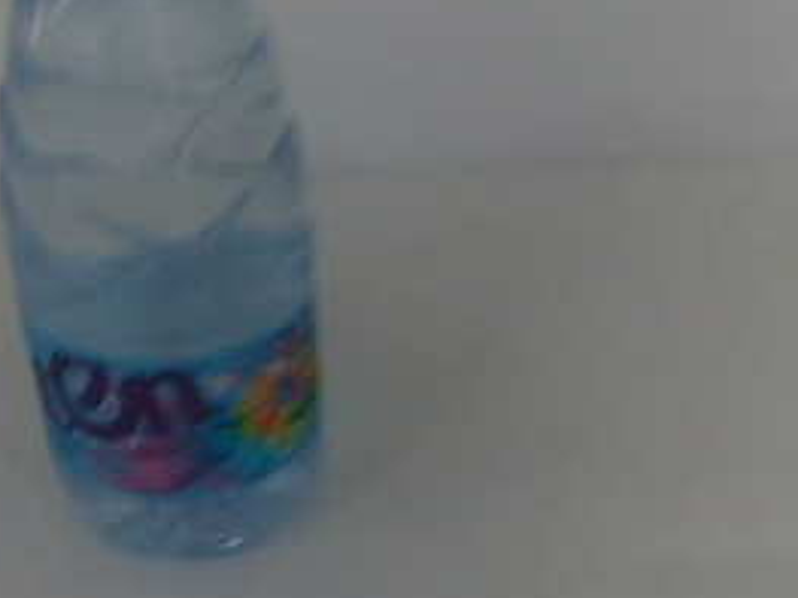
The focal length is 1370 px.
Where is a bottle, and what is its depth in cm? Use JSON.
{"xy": [153, 174], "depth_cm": 25.6}
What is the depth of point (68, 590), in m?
0.321
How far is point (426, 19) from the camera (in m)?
0.459
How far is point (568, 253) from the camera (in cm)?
43.9
